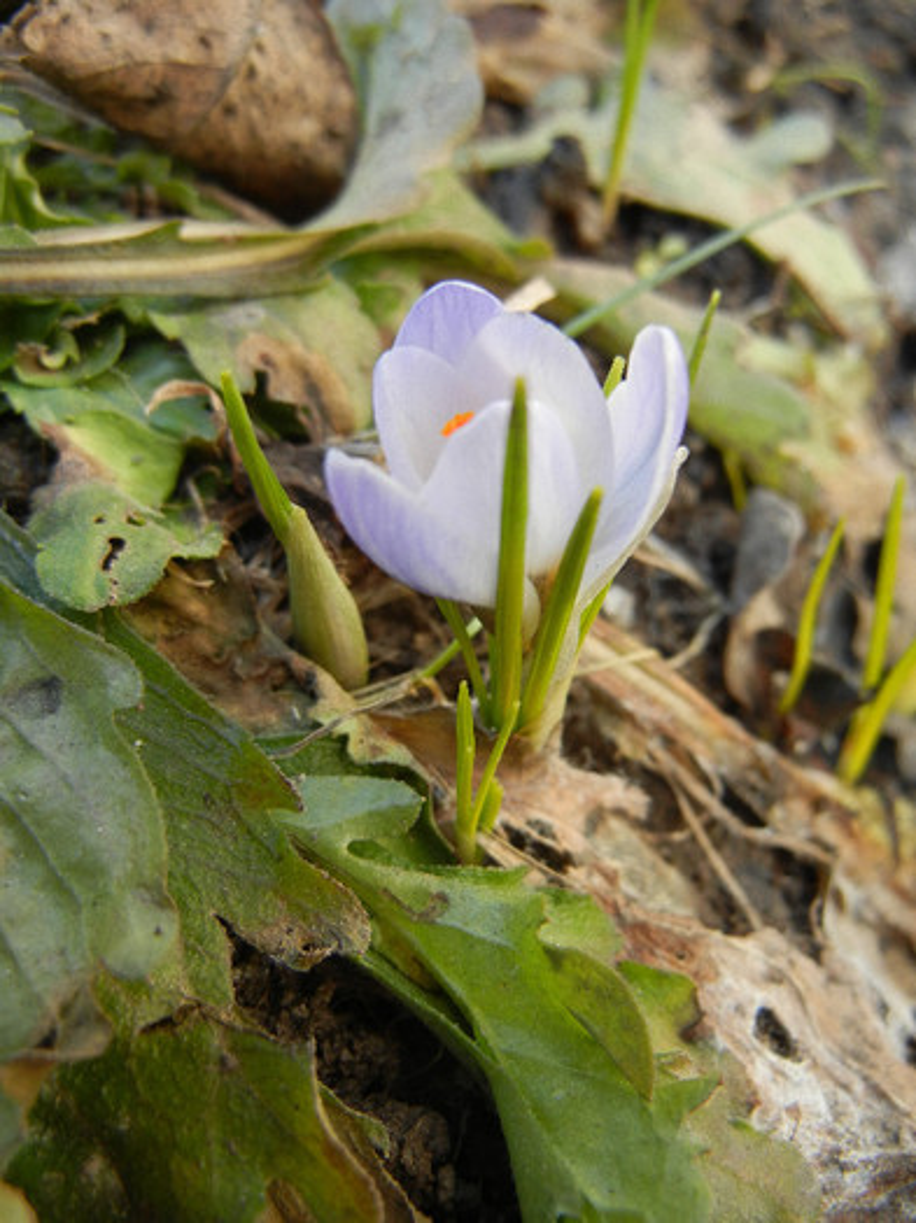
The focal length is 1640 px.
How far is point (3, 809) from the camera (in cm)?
18.1
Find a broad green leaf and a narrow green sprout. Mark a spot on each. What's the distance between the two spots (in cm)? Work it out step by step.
Broad green leaf: at (504, 1012), depth ≈ 18.7 cm
Narrow green sprout: at (511, 569), depth ≈ 17.7 cm
Gap in the image plane ≈ 5.0 cm
Depth gap = 18.7 - 17.7 = 1.0 cm
Distance = sqrt(gap in the image plane^2 + depth gap^2) = sqrt(5.0^2 + 1.0^2) = 5.1 cm
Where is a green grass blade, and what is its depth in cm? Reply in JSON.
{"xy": [884, 590], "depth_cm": 25.4}
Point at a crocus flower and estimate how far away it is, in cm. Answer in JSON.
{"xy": [471, 446], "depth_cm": 17.0}
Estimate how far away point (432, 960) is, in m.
0.19
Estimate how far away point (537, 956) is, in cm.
18.9
